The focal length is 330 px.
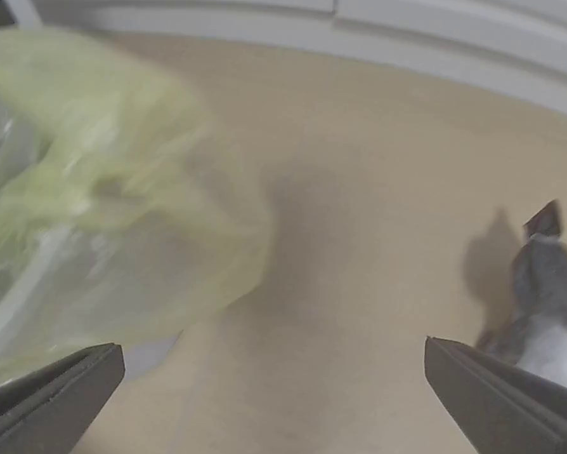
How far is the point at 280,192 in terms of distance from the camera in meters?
0.395

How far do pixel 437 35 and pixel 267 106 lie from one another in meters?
0.272

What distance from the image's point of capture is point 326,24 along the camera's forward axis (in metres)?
0.455

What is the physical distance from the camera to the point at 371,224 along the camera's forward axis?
1.211ft

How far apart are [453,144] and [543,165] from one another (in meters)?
0.140

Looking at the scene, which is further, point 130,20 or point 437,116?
point 130,20

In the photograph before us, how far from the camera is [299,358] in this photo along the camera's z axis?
12.25 inches

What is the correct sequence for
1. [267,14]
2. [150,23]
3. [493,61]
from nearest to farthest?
[493,61]
[267,14]
[150,23]

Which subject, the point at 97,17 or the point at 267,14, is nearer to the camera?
the point at 267,14

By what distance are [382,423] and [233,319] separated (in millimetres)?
174

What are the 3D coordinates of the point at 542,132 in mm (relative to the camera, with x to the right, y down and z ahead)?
(400, -132, 416)

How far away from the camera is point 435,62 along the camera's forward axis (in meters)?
0.451

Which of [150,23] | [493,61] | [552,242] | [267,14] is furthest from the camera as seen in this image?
[150,23]

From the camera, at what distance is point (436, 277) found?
13.28 inches

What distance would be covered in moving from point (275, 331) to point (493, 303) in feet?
0.762

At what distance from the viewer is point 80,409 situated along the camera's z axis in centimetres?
7.0

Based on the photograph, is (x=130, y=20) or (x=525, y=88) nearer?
(x=525, y=88)

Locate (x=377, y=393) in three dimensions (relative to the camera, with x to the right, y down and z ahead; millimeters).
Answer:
(88, 158, 292)

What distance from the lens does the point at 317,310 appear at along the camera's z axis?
33.1 cm

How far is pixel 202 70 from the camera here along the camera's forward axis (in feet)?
1.676

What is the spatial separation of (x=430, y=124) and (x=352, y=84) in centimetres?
13.3

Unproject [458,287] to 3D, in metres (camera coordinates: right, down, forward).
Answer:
(0.187, 0.067, 0.330)

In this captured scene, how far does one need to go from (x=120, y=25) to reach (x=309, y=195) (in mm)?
574
